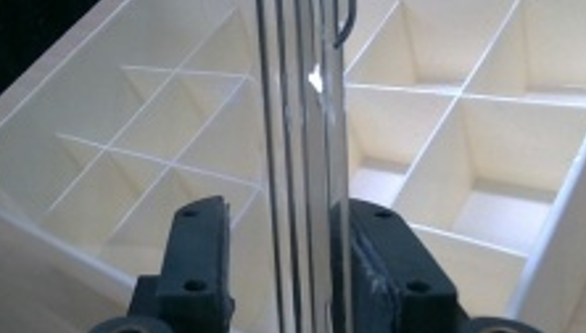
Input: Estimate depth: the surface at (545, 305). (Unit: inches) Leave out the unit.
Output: 6.2
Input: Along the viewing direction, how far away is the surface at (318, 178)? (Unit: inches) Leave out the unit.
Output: 3.3
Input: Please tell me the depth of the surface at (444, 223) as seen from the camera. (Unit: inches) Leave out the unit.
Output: 9.3
